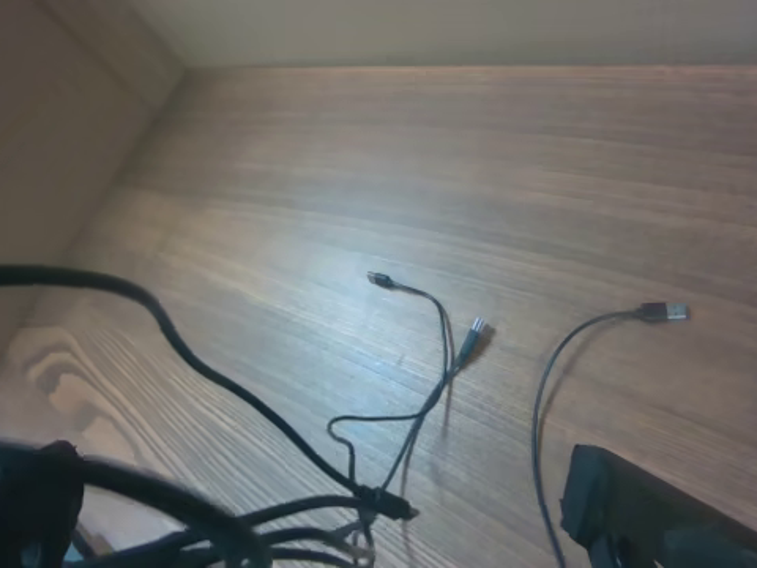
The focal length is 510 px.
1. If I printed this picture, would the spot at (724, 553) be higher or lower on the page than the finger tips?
Lower.
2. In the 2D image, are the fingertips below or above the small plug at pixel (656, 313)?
Below.
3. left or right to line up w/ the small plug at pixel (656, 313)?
Right.
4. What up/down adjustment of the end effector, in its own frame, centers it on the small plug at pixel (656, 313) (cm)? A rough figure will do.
Down: 13 cm.
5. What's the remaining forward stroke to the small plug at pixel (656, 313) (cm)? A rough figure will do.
~30 cm.
